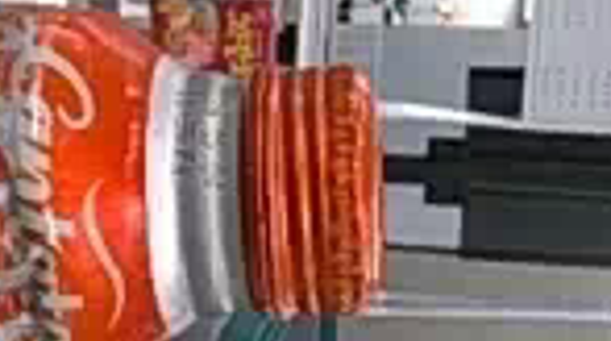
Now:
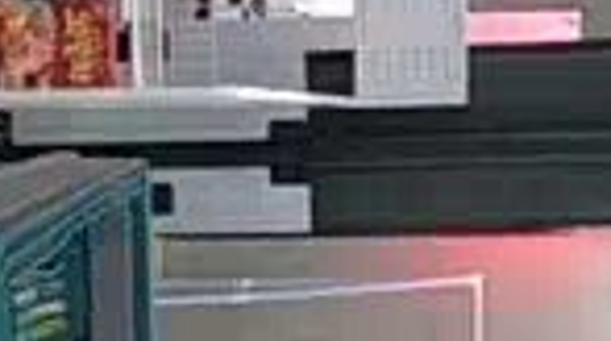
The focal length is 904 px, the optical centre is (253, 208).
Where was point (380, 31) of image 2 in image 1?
[554, 50]
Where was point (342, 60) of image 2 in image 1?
[510, 78]
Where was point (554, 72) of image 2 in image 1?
out of view
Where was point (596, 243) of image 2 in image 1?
out of view
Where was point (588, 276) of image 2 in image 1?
out of view
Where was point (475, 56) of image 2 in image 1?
out of view
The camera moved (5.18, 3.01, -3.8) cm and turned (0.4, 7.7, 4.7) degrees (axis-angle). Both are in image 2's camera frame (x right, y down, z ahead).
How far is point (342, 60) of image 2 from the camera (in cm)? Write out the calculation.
In image 1: (510, 78)
Lens distortion: small
With the camera's turn undone = (510, 78) rotated by (-0.4, -7.7, -4.7) degrees = (372, 73)
Shift in x = 372 − 342 = 30 px
Pixels from centre = 372 − 253 = 119 px
Depth = (focal length × move right − pixels from centre × move ahead) / shift = (904 × 5.18 − 119 × (-3.8)) / 30 = (4682.72 − (-452.2)) / 30 = 5134.92 / 30 = 171.2 cm
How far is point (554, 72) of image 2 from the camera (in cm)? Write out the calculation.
In image 1: out of view, so can't triangulate
Depth by eye ≈ 161.1 cm
